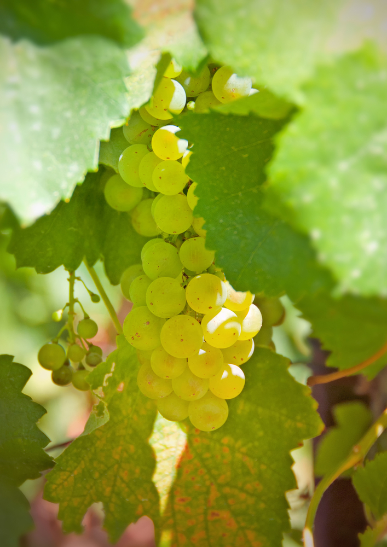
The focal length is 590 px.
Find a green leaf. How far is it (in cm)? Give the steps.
Location: (110, 453)
Endpoints: (110, 539), (131, 347)
Span in the image = sqrt((131 - 110)^2 + (539 - 347)^2) = 193 px
Real span: about 7.2 cm
Distance from the camera = focal length * real span / span in the image = 590 * 7.2 / 193 = 22.0 cm
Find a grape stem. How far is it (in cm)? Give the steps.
Location: (104, 297)
Endpoints: (85, 258), (121, 333)
Span in the image = sqrt((121 - 85)^2 + (333 - 258)^2) = 83 px
Real span: about 3.4 cm
Distance from the camera = focal length * real span / span in the image = 590 * 3.4 / 83 = 24.2 cm
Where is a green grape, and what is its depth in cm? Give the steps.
Location: (165, 297)
Endpoints: (155, 279), (176, 314)
Span in the image = sqrt((176 - 155)^2 + (314 - 279)^2) = 41 px
Real span: about 1.4 cm
Distance from the camera = focal length * real span / span in the image = 590 * 1.4 / 41 = 20.1 cm
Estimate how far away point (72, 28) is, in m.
0.150
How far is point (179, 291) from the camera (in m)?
0.199
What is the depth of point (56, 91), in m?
0.154
